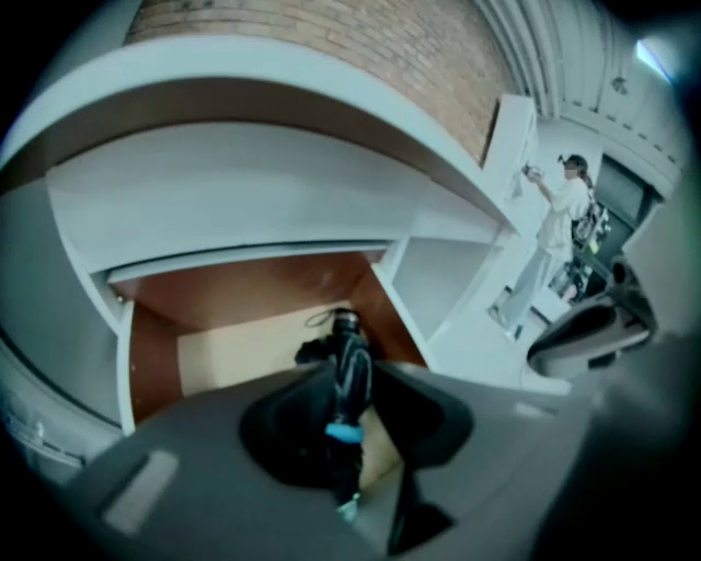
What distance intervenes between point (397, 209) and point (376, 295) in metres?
0.11

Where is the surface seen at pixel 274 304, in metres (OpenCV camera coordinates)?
(-0.095, 0.029, 0.192)

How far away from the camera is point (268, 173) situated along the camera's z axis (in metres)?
0.08

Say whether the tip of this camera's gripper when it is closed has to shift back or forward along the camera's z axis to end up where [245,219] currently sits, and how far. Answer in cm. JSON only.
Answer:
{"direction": "back", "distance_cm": 2.1}

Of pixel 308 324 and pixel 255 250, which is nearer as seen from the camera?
pixel 255 250

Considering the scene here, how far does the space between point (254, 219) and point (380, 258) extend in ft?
0.50

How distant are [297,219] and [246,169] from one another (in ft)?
0.15

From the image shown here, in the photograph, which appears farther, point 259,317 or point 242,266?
point 259,317

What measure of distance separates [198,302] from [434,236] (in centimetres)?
30.7

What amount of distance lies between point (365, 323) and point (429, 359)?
10.1 cm

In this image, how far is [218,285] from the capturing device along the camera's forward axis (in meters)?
0.12

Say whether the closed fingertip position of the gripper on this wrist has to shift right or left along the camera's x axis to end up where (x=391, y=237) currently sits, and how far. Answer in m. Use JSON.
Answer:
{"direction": "right", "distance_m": 0.035}

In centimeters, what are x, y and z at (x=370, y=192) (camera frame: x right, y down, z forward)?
(1.5, -7.1, 12.3)

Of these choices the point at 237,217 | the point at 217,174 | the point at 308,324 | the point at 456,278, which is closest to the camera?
the point at 217,174

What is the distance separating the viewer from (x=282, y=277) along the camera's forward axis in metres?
0.16

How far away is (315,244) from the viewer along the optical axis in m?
0.14

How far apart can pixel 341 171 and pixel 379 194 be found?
4.1cm

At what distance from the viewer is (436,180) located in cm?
14.8

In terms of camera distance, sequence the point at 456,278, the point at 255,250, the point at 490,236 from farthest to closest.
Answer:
the point at 456,278, the point at 490,236, the point at 255,250

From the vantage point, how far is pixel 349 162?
0.324 feet

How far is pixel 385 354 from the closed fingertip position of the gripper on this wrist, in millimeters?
113

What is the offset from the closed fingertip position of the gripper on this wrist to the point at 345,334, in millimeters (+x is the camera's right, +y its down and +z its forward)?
(-15, 11, 81)

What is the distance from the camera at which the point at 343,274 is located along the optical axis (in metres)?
0.20

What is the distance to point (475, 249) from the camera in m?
0.51

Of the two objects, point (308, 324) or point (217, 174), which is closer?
point (217, 174)

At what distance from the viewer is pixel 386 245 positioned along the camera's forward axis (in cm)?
19.0

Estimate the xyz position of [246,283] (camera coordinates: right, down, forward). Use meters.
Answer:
(-0.097, 0.002, 0.139)
